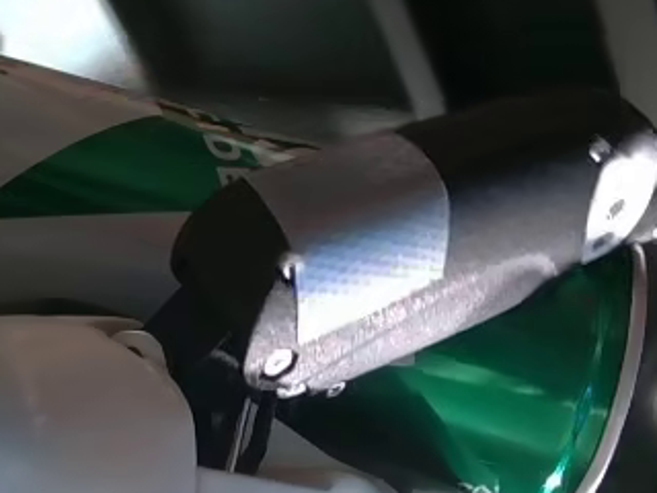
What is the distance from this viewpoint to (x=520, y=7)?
3299 millimetres

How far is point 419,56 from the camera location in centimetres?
387.3

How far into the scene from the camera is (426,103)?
4073 mm

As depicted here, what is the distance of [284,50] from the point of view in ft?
17.320

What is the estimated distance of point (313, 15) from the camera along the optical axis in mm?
4872
